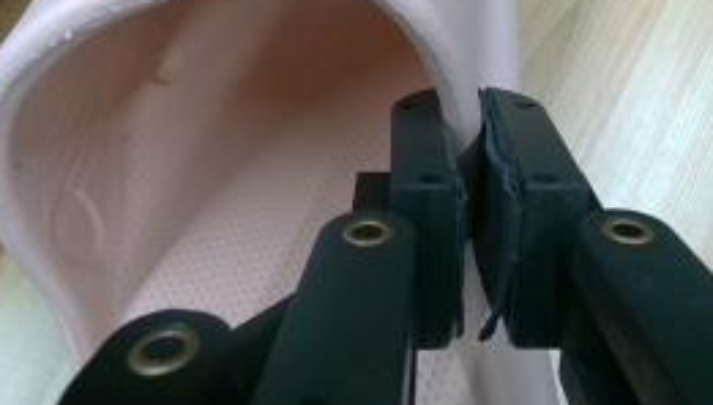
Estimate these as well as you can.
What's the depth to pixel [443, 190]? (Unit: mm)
It's 83 mm away.
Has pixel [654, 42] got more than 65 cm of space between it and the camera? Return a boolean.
False
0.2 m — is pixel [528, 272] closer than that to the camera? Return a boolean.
True
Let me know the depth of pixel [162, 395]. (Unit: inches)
Maybe 2.4 in.
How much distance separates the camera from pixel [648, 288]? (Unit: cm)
The depth is 6.4 cm.
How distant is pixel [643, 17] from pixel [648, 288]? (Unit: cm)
It comes to 26.0 cm.
